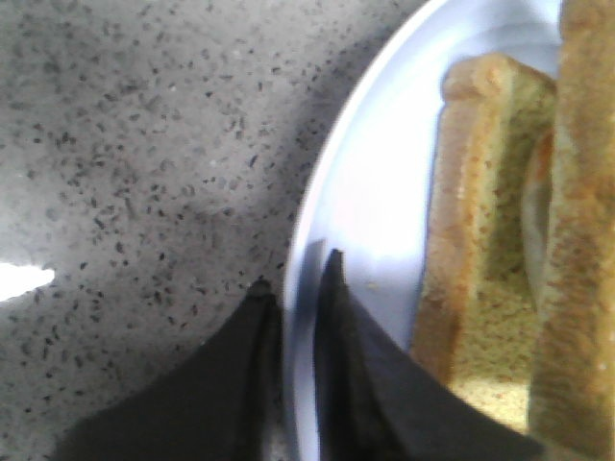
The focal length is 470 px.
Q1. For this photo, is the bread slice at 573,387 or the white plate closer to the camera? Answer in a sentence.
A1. Of the bread slice at 573,387 and the white plate, the one in front from the camera's view is the bread slice.

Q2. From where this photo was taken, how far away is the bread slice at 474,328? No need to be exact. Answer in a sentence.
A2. The photo places the bread slice at 474,328 at a depth of 135 millimeters.

